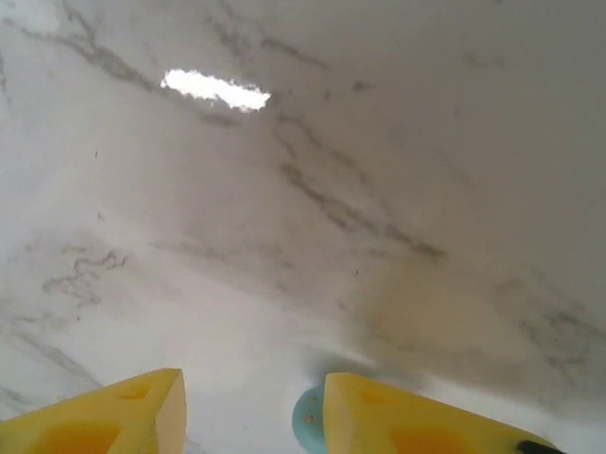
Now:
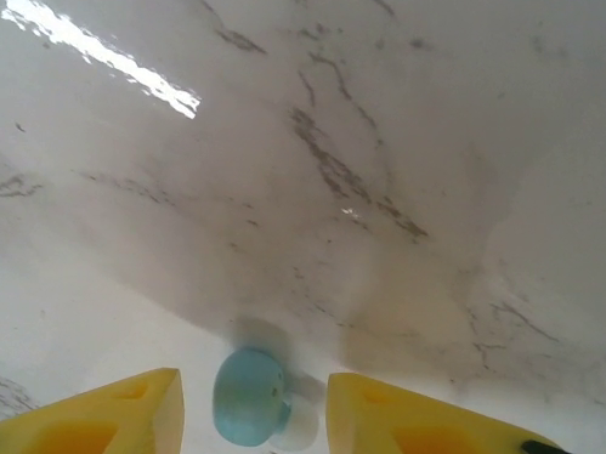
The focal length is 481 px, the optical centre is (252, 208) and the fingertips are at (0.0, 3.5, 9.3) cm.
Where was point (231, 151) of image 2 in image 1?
[247, 208]
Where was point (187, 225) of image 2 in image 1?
[238, 274]
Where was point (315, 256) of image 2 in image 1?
[350, 287]
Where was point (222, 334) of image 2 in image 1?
[298, 365]
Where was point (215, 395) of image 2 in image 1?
[296, 419]
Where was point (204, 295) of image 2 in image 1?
[272, 333]
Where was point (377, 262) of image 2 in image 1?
[408, 286]
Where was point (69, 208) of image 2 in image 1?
[151, 271]
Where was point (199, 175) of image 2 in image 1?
[232, 232]
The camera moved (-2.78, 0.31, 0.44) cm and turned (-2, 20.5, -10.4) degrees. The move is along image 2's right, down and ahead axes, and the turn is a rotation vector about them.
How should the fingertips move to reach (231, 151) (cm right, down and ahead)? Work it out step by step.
In image 1: (247, 208)
Lens distortion: small
Corrected for the turn = (247, 208) rotated by (2, -20.5, 10.4) degrees = (69, 173)
Shift in x = 69 - 231 = -162 px
Pixels from centre = 69 - 252 = -183 px
Depth = (focal length * move right - pixels from centre * move ahead) / shift = (481 * (-2.78) - (-183) * 0.44) / (-162) = (-1337.18 - (-80.52)) / (-162) = -1256.66 / (-162) = 7.8 cm
Right of the camera = (x - centre x) * depth / focal length = (231 - 252) * 7.8 / 481 = -0.3 cm
Down from the camera = (y - centre y) * depth / focal length = (151 - 208) * 7.8 / 481 = -0.9 cm
Offset = (right, down, depth) - fingertips = (-0.3, -0.9, 7.8) - (0.0, 3.5, 9.3) = (-0.3, -4.4, -1.5) cm
Between the fingers? no
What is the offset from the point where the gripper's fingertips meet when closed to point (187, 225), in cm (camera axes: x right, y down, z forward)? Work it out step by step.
In image 1: (238, 274)
Lens distortion: small
Corrected for the turn = (238, 274) rotated by (2, -20.5, 10.4) degrees = (46, 241)
Shift in x = 46 - 187 = -141 px
Pixels from centre = 46 - 252 = -206 px
Depth = (focal length * move right - pixels from centre * move ahead) / shift = (481 * (-2.78) - (-206) * 0.44) / (-141) = (-1337.18 - (-90.64)) / (-141) = -1246.54 / (-141) = 8.8 cm
Right of the camera = (x - centre x) * depth / focal length = (187 - 252) * 8.8 / 481 = -1.2 cm
Down from the camera = (y - centre y) * depth / focal length = (225 - 208) * 8.8 / 481 = 0.3 cm
Offset = (right, down, depth) - fingertips = (-1.2, 0.3, 8.8) - (0.0, 3.5, 9.3) = (-1.2, -3.2, -0.5) cm
Between the fingers? no
